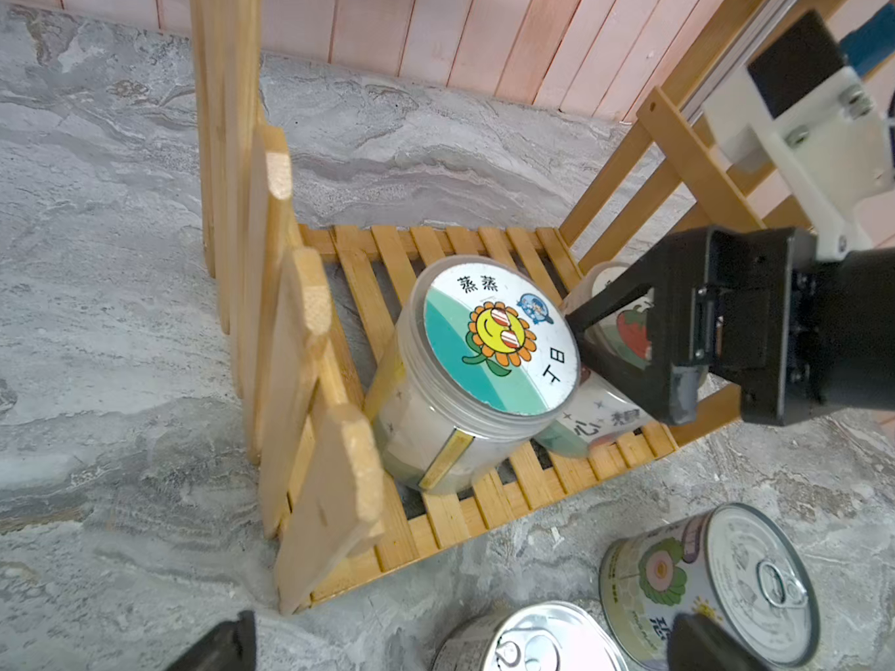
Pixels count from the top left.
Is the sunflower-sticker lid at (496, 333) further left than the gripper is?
No
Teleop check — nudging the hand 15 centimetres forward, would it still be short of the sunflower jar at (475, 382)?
No
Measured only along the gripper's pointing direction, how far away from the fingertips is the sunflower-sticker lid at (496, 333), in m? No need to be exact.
0.11 metres
